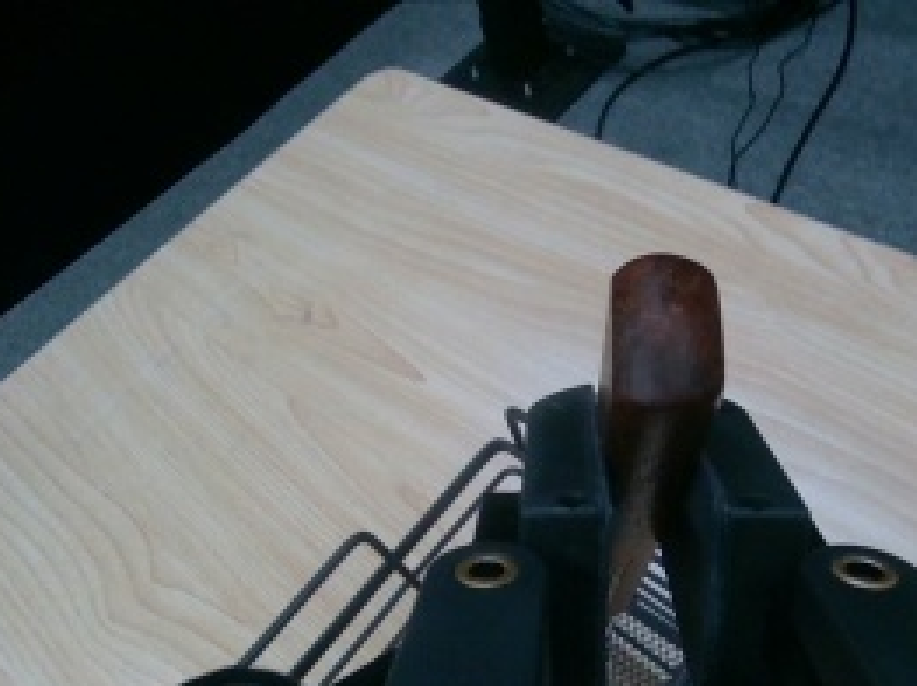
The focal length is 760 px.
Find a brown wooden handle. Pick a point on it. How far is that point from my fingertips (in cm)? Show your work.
Where the fingertips would meet: at (615, 463), depth ~ 11.2 cm
Brown wooden handle: at (663, 355), depth ~ 7.9 cm
Ahead = object depth - fingertip depth = 7.9 - 11.2 = -3.3 cm
Right of the fingertips ~ 0.2 cm
Down from the fingertips ~ -1.3 cm
Distance = sqrt(ahead**2 + right**2 + down**2) = sqrt((-3.3)**2 + 0.2**2 + (-1.3)**2) = 3.6 cm
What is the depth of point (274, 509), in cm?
37.9
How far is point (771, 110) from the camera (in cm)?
138.6
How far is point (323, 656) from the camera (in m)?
0.331
